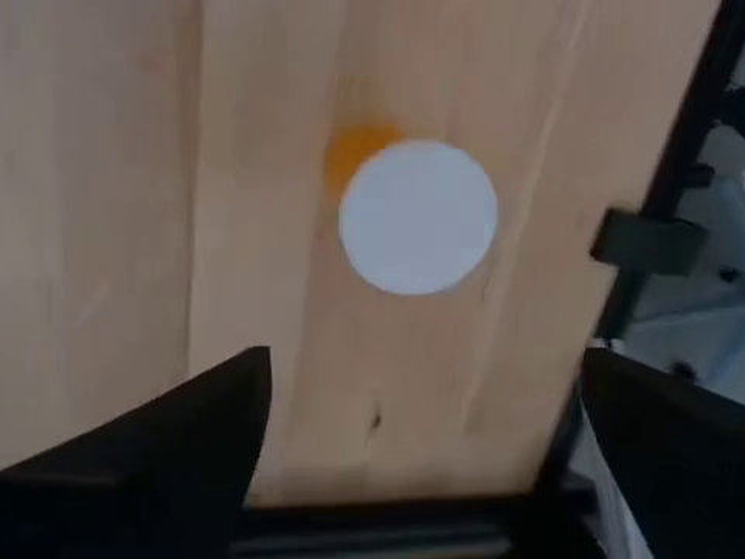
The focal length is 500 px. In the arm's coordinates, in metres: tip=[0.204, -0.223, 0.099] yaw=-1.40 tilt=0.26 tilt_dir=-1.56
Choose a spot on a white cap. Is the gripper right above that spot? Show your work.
White cap: at (418, 207)
Spot straight below the gripper: (381, 290)
Offset right in the image ≈ 0.011 m
Offset up in the image ≈ 0.024 m
Image right, in the arm's axes = (cos(yaw), sin(yaw)) = (cos(-1.40), sin(-1.40)) = (0.170, -0.985)
Image up, in the arm's axes = (-sin(yaw), cos(yaw)) = (0.985, 0.170)
Move = offset right × image right + offset up × image up = 0.011 × (0.170, -0.985) + 0.024 × (0.985, 0.170) = (0.026, -0.007) m
Target = tip + move = (0.204, -0.223) + (0.026, -0.007) = (0.230, -0.230) m
Length of the move = √(0.026² + (-0.007)²) = 0.027 m
Lined up (within 0.02 m)? 0.027 ≥ 0.02, so no
